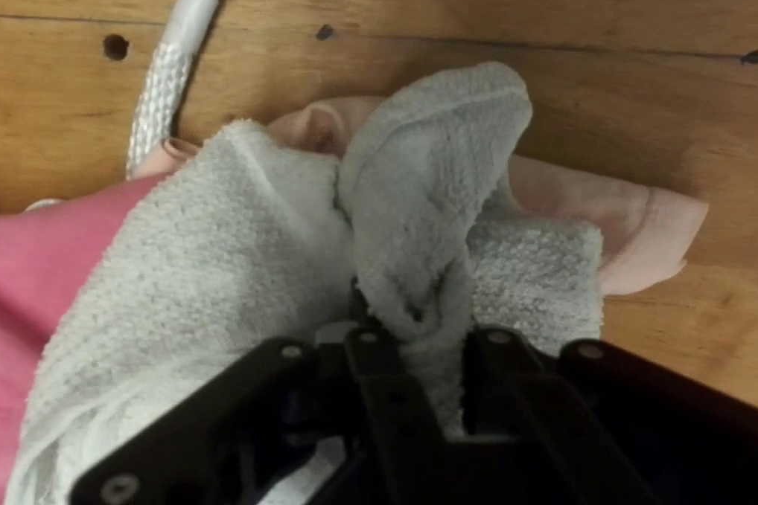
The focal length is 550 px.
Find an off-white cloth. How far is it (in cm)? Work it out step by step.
Position in the image: (243, 245)
Opposite edges: (59, 327), (592, 226)
Size in the image = √((592 - 59)² + (327 - 226)²) = 542 px
True size ≈ 14.7 cm
Depth = focal length · true size / size in the image = 550 · 14.7 / 542 = 14.9 cm
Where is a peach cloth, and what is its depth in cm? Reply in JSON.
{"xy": [647, 217], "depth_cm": 19.1}
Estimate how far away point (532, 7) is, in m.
0.18
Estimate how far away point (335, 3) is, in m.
0.19
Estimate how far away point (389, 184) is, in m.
0.14
